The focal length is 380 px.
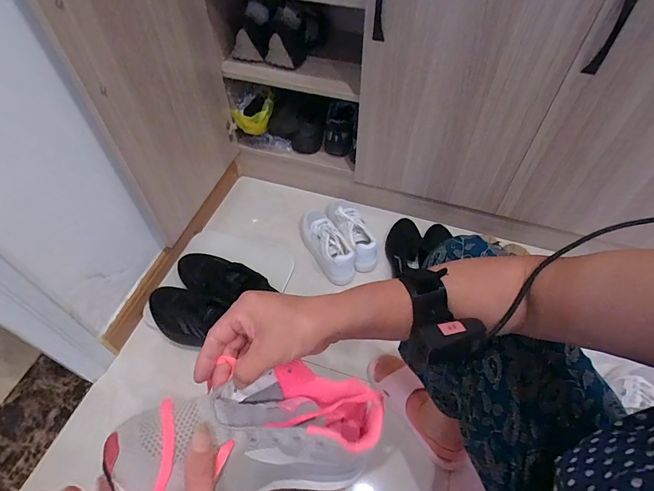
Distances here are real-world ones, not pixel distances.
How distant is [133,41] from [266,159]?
0.528m

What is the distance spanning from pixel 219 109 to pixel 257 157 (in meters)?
0.190

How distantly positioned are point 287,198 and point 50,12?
713 mm

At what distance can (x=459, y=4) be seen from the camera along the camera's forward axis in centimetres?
65.7

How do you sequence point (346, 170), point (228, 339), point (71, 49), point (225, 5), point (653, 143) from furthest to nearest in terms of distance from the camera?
point (346, 170) → point (225, 5) → point (653, 143) → point (71, 49) → point (228, 339)

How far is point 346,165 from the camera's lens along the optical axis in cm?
108.8

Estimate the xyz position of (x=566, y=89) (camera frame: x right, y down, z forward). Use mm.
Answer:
(437, -283, 697)

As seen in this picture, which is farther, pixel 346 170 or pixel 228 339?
pixel 346 170

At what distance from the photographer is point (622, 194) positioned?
82.6cm

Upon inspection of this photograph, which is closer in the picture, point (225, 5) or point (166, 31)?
point (166, 31)

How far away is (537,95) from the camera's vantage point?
2.441 ft

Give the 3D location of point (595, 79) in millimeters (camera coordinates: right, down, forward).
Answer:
(468, -288, 667)

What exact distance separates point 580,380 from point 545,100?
56.2 cm

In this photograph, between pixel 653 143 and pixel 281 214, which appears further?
pixel 281 214

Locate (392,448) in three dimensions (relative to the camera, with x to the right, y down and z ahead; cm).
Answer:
(12.9, 40.0, 75.2)

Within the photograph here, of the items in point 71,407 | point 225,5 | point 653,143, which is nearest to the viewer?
point 653,143

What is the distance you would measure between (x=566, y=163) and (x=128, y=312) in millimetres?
1030

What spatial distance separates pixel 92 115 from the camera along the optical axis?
2.131ft

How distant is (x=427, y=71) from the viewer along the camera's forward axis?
770 mm

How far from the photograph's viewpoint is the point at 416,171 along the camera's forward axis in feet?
3.268

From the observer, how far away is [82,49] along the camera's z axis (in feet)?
1.920

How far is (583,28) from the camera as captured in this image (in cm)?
62.7

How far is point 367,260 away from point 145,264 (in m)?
0.552
